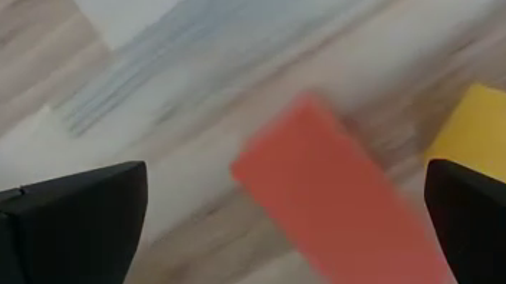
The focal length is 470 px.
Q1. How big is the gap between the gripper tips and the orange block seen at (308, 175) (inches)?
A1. 1.0 inches

